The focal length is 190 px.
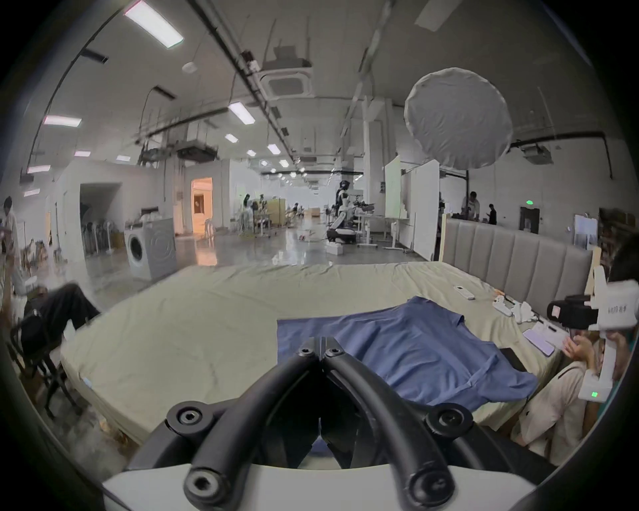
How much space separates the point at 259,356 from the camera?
437 millimetres

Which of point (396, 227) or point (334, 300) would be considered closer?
point (334, 300)

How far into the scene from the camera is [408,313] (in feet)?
1.996

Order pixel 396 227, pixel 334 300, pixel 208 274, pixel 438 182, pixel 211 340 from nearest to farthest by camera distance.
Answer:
1. pixel 211 340
2. pixel 334 300
3. pixel 208 274
4. pixel 438 182
5. pixel 396 227

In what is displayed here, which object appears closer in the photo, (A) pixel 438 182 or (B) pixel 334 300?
(B) pixel 334 300

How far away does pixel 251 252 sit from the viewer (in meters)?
3.714

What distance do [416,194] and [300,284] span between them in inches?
137.66

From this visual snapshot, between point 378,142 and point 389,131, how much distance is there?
0.556m

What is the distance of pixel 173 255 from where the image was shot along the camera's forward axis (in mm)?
2284

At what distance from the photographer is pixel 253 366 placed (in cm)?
39.9

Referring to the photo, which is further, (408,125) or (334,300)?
(408,125)

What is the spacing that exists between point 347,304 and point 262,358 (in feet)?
1.340

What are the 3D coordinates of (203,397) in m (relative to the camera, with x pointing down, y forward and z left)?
(0.303, 0.279, 0.250)

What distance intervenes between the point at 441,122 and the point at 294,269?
150.5cm

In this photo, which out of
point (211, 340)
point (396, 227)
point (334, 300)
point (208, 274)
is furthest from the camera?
point (396, 227)

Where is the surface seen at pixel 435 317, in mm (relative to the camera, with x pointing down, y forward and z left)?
(220, 577, -416)

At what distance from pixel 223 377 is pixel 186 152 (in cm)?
776.4

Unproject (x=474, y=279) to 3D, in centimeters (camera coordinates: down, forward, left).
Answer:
(14.4, 89.9, -94.0)

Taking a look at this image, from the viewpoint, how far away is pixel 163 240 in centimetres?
204.3

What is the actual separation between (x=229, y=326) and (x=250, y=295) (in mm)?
241

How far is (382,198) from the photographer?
5.694 meters

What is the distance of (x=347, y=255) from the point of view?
11.551 ft

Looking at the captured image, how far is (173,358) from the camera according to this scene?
14.52 inches
